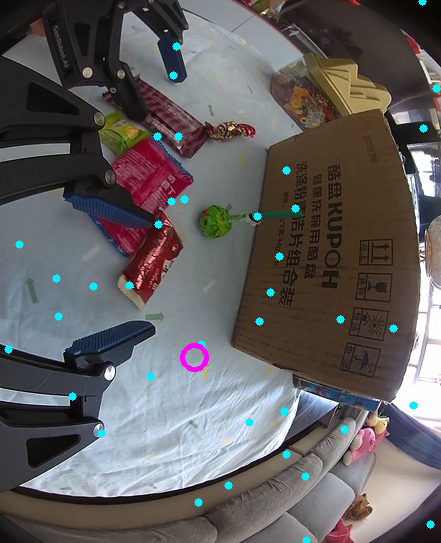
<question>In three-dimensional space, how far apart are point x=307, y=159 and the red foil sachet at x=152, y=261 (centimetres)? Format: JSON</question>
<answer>{"result_cm": 16.5}</answer>
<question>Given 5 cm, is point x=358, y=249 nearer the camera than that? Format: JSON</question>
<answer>{"result": false}</answer>
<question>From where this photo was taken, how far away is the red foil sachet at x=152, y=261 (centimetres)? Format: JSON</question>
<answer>{"result_cm": 12.4}</answer>
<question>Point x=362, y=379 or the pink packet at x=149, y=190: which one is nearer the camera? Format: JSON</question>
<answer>{"result": "point x=362, y=379"}</answer>
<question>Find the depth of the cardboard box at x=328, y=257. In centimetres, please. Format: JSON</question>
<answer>{"result_cm": 12.5}</answer>
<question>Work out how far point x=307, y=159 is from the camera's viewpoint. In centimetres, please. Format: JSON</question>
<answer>{"result_cm": 15.8}</answer>
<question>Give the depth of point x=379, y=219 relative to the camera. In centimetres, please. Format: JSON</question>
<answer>{"result_cm": 9.6}</answer>
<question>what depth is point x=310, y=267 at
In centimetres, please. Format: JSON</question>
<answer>{"result_cm": 13.7}</answer>
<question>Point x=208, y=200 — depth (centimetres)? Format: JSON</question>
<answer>{"result_cm": 17.0}</answer>
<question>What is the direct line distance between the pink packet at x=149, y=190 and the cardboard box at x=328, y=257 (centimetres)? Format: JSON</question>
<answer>{"result_cm": 12.8}</answer>
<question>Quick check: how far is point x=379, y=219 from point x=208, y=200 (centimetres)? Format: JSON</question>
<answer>{"result_cm": 13.4}</answer>
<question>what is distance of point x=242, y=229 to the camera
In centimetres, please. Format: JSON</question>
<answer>{"result_cm": 19.2}</answer>
